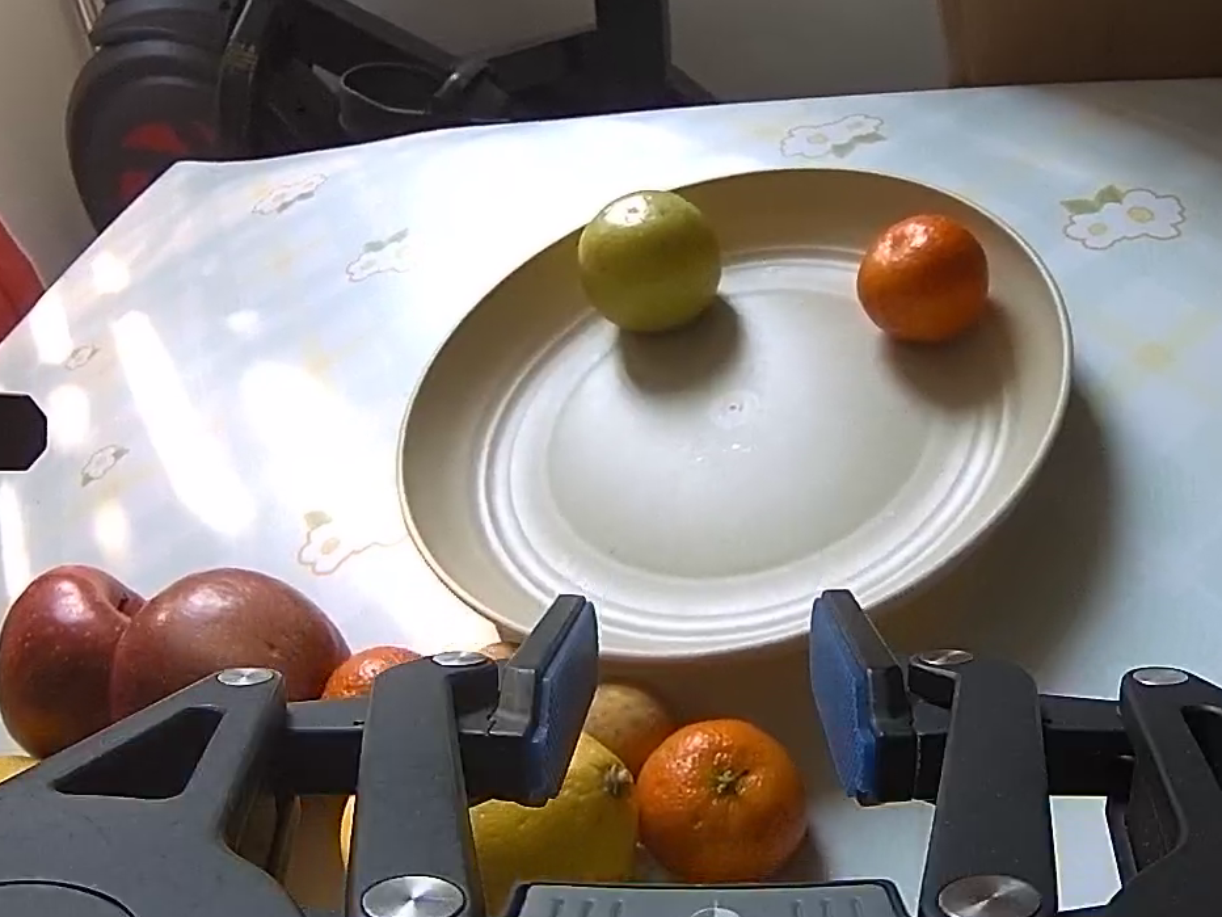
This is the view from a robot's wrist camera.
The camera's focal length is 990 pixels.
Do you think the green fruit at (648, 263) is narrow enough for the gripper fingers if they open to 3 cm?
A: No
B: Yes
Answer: A
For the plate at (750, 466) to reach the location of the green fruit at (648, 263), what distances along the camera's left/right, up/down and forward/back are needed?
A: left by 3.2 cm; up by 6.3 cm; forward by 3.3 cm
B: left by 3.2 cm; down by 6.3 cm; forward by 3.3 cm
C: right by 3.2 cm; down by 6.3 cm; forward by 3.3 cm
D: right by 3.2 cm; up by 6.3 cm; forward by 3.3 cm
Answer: A
